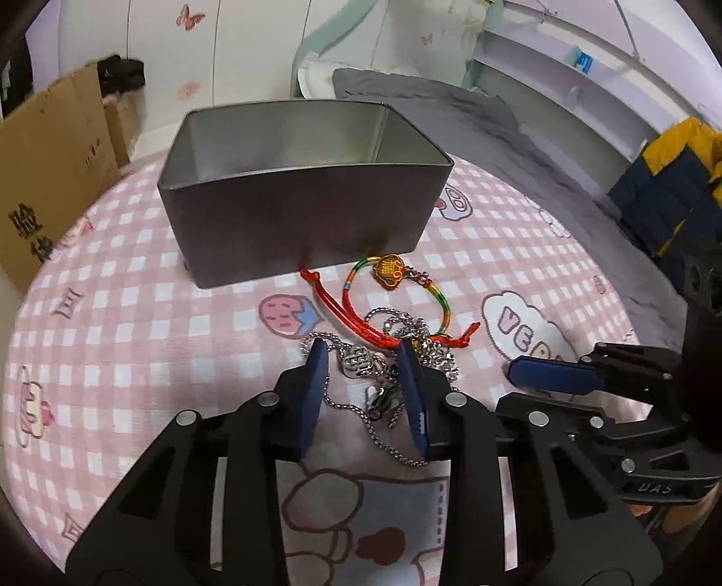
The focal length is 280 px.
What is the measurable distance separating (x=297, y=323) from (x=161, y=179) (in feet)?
0.30

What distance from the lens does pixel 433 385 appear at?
8.7cm

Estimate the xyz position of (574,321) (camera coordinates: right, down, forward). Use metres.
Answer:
(0.170, 0.035, 0.175)

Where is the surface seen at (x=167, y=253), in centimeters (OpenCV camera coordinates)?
(-12.0, -1.5, 14.1)

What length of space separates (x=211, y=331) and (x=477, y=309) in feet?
0.50

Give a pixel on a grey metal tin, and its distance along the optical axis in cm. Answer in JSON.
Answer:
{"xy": [298, 226], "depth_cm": 12.7}

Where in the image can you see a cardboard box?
(45, 180)

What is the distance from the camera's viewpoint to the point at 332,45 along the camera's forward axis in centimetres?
96.3

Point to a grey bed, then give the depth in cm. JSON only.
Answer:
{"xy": [474, 117], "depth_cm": 105.8}

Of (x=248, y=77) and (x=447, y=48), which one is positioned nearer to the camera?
(x=248, y=77)

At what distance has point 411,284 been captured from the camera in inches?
6.47

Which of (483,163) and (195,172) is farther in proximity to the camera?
(483,163)

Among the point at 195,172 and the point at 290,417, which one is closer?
the point at 290,417

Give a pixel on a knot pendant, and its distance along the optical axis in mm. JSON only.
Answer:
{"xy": [359, 361], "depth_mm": 129}

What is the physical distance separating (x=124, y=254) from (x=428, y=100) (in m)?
1.26

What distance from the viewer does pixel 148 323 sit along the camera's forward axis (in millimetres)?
113

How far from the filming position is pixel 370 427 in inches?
4.35

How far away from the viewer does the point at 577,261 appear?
23.0 cm

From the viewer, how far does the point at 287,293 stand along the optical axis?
14.4 cm

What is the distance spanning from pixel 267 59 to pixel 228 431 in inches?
53.62

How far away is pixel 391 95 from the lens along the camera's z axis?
3.198 feet

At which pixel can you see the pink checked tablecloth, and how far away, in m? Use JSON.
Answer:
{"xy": [136, 325], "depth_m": 0.110}
